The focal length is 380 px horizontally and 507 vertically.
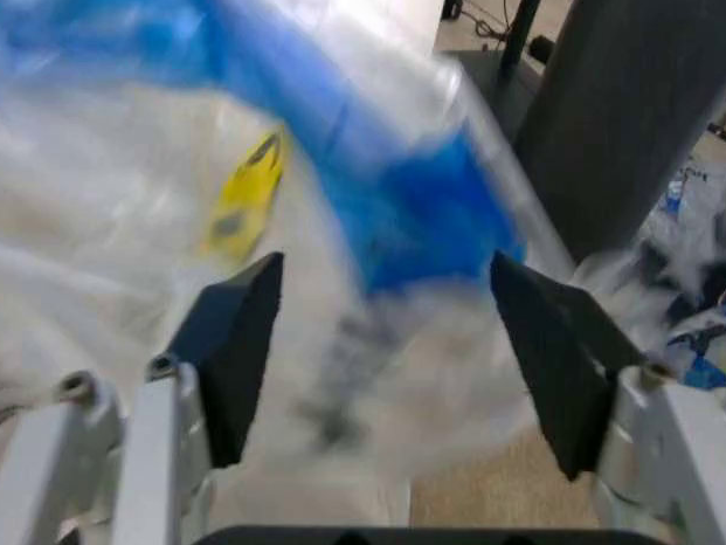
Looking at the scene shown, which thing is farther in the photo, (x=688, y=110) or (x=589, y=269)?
(x=589, y=269)

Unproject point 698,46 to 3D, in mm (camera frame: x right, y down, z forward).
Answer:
(386, -195, 443)

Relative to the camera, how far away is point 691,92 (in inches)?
18.48

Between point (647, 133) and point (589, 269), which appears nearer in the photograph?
point (647, 133)

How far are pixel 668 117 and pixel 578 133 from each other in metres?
0.10

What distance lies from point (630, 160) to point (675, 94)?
0.249 ft

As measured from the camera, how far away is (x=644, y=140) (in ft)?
1.68

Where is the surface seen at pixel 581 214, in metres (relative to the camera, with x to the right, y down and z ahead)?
(0.335, -0.066, 0.584)

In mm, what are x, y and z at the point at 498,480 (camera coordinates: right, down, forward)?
(208, 238, 579)

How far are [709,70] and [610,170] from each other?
126 mm

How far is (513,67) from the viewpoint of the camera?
50.23 inches

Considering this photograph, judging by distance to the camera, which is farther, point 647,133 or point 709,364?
point 709,364

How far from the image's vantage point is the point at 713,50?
0.44 m

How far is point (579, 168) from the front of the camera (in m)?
0.56

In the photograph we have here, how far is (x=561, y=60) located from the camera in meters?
0.55

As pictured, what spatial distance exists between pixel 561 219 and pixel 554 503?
1.071ft

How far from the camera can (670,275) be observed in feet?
2.40

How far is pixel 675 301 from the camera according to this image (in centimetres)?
70.4

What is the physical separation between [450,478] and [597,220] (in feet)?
1.21

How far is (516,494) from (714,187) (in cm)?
68.8

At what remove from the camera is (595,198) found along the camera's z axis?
1.860 ft
